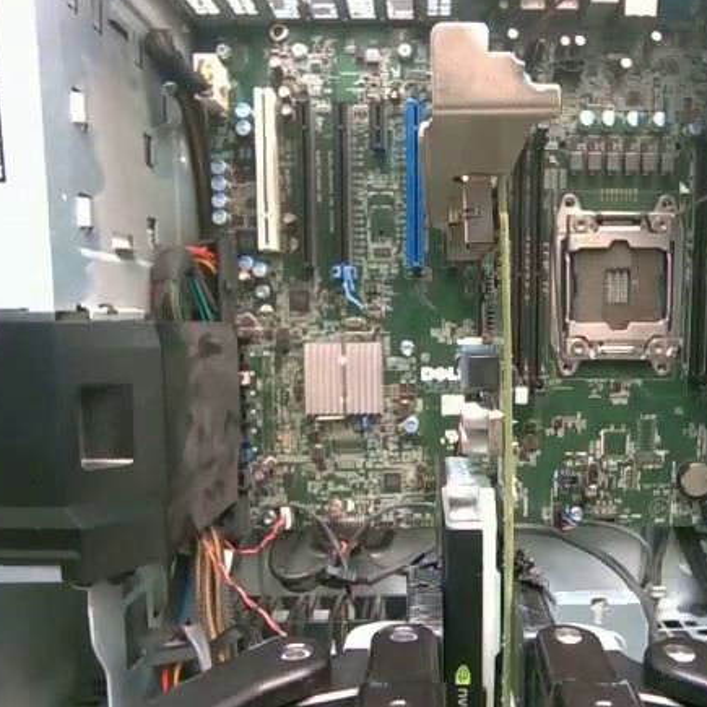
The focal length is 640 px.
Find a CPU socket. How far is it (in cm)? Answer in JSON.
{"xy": [616, 273], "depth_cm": 36.6}
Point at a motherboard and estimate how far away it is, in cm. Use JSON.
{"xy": [374, 338], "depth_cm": 37.0}
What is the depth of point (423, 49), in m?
0.353
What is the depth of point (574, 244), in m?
0.361
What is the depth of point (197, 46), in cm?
34.9
